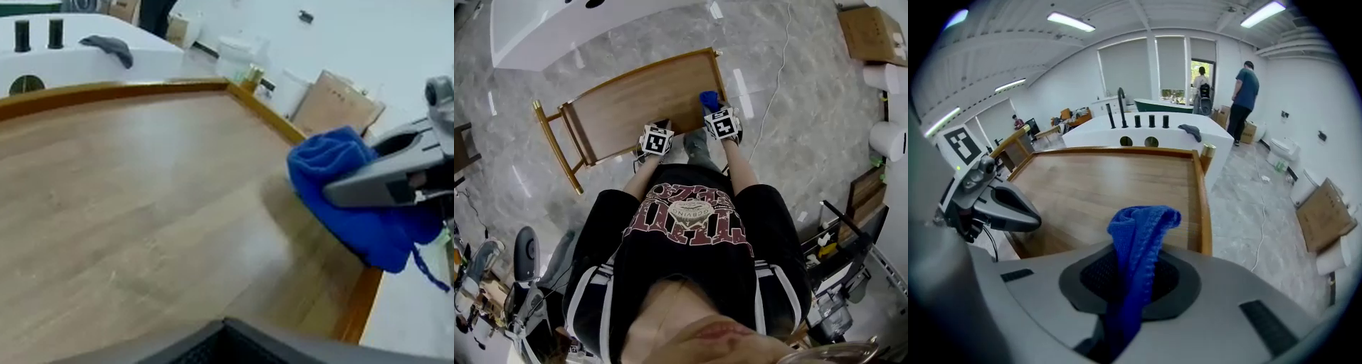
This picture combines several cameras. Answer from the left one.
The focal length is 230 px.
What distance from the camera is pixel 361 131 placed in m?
1.985

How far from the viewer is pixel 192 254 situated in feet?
0.459

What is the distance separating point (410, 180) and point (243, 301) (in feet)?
0.459

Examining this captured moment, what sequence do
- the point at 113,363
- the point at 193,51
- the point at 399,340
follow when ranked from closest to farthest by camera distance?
the point at 113,363 < the point at 399,340 < the point at 193,51

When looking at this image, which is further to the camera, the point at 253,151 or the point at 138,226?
the point at 253,151

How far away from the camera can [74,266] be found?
106 mm

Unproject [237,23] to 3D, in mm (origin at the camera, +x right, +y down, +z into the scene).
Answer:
(156, -2424, 3255)

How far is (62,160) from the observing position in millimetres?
149

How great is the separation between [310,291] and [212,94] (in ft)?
0.882

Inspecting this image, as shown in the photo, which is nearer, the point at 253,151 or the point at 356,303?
the point at 356,303

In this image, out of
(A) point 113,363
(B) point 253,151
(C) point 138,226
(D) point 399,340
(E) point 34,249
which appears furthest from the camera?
(D) point 399,340

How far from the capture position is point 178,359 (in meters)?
0.066

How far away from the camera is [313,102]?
2205 millimetres

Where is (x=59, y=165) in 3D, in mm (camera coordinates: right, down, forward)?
(-119, -14, 145)

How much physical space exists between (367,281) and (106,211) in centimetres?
21.1

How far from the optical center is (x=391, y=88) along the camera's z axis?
2.347 m

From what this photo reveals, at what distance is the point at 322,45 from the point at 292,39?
1.431 ft

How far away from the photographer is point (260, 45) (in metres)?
2.935

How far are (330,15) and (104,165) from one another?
340.1 cm

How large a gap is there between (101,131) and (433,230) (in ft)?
0.972

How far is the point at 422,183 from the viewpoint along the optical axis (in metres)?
0.138

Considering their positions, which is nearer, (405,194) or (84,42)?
(405,194)

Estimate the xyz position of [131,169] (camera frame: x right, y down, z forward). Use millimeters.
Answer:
(-72, -10, 168)
